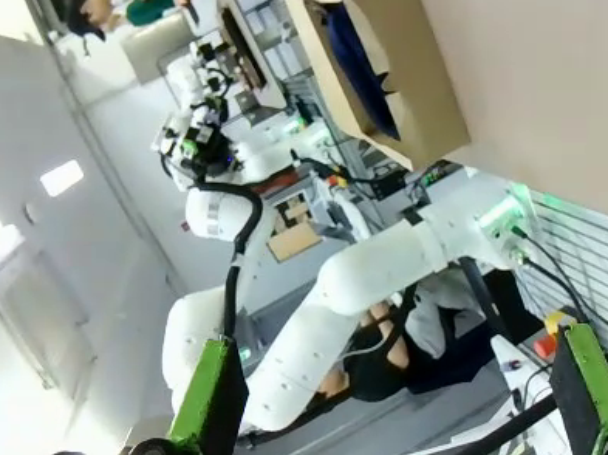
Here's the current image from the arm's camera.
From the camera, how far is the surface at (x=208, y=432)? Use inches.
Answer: 4 in
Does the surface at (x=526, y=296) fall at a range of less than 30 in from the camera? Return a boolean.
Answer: false
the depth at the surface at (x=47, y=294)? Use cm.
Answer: 333 cm
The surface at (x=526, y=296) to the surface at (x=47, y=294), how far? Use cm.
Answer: 303 cm
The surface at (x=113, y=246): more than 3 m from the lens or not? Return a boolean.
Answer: true
